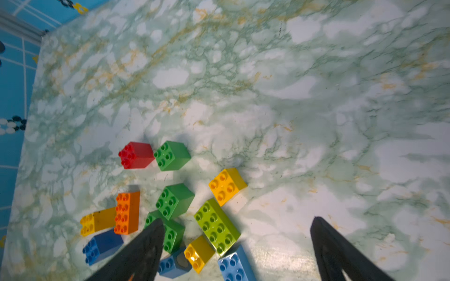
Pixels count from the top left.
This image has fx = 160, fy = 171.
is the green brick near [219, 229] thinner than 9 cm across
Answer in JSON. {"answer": true}
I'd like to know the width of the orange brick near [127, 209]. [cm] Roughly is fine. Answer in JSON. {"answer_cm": 4}
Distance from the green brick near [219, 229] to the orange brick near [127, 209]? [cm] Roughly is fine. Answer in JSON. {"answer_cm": 18}
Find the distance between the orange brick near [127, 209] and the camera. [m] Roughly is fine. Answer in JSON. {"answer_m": 0.27}
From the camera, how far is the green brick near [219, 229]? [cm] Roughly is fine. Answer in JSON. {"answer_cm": 21}
